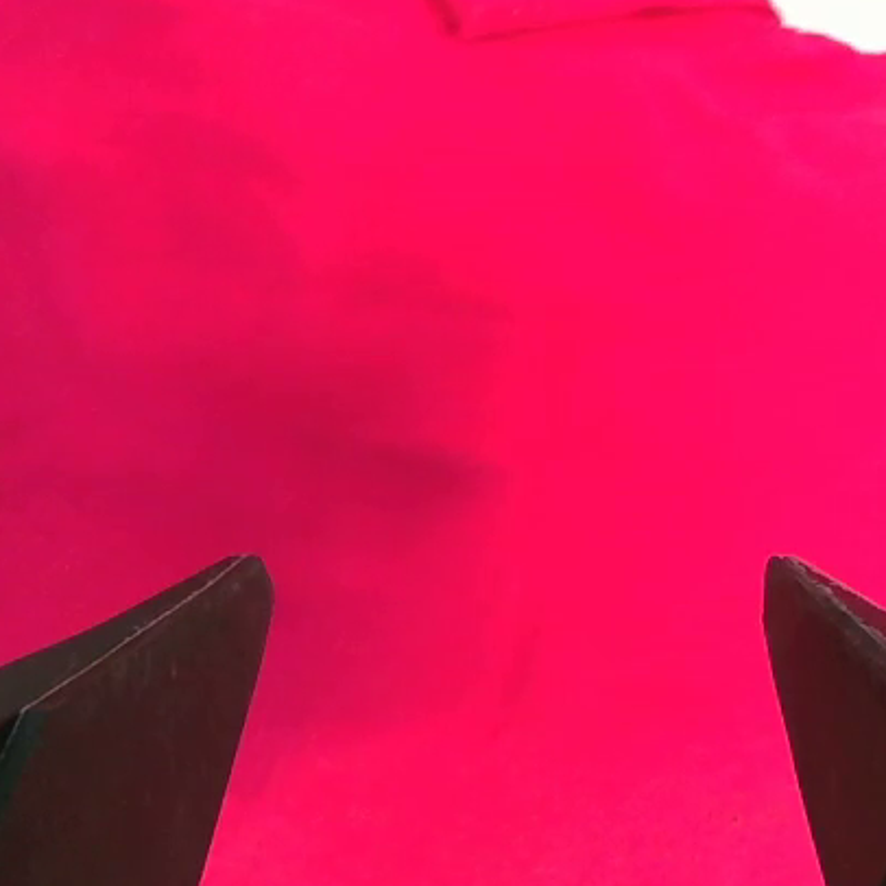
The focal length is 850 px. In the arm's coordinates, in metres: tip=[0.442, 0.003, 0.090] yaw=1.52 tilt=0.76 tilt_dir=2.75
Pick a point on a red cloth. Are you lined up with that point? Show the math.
Red cloth: pixel (529, 332)
Where the gripper would land if lowered straight down: (436, 490)
Offset right in the image ≈ 0.025 m
Offset up in the image ≈ 0.040 m
Image right, in the arm's axes = (cos(yaw), sin(yaw)) = (cos(1.52), sin(1.52)) = (0.051, 0.999)
Image up, in the arm's axes = (-sin(yaw), cos(yaw)) = (-0.999, 0.051)
Move = offset right · image right + offset up · image up = 0.025 · (0.051, 0.999) + 0.040 · (-0.999, 0.051) = (-0.039, 0.027) m
Goal = tip + move = (0.442, 0.003) + (-0.039, 0.027) = (0.403, 0.030) m
Length of the move = √((-0.039)² + 0.027²) = 0.047 m
Lined up (within 0.02 m)? 0.047 ≥ 0.02, so no
